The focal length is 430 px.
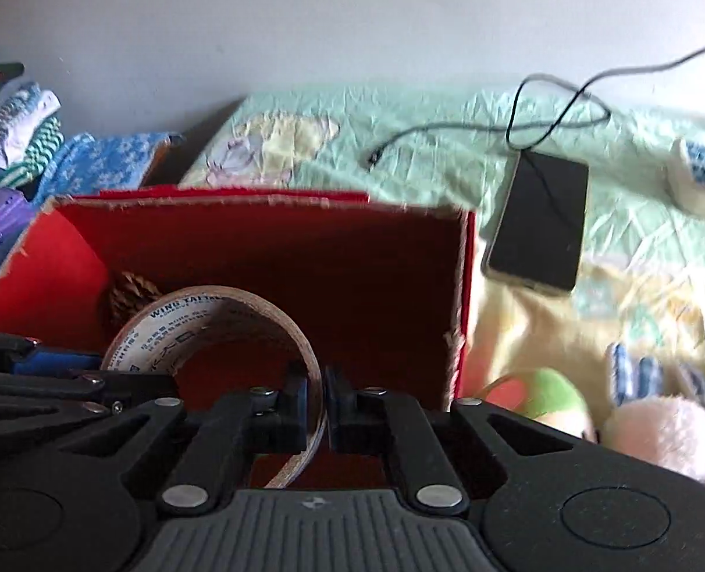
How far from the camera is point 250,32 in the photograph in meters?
0.502

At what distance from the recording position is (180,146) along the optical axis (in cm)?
69.3

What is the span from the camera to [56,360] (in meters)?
0.149

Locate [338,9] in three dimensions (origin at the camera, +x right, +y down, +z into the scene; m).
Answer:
(-0.010, -0.336, 0.452)

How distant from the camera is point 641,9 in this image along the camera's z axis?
33.6 cm

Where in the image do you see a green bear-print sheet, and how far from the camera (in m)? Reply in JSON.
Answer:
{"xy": [431, 137], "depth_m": 0.442}

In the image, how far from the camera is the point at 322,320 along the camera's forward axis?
11.59 inches

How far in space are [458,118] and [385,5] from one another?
16.3cm

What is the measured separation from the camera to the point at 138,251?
283 millimetres

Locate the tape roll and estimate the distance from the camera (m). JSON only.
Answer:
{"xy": [210, 303], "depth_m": 0.148}

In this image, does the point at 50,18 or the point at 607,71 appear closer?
the point at 607,71

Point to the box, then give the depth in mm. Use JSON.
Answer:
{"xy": [255, 200], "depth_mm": 216}

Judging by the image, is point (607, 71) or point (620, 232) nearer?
point (620, 232)

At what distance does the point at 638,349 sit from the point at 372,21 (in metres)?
0.453

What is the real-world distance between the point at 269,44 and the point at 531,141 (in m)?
0.361

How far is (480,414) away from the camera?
0.084 m

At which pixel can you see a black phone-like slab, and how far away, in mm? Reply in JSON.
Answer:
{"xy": [540, 230], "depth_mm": 332}

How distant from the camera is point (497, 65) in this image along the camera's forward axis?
0.462 m

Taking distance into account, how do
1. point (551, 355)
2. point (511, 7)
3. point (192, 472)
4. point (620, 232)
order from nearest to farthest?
point (192, 472) < point (551, 355) < point (620, 232) < point (511, 7)

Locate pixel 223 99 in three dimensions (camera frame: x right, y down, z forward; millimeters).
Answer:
(-196, -287, 605)

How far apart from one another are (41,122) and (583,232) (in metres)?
0.794
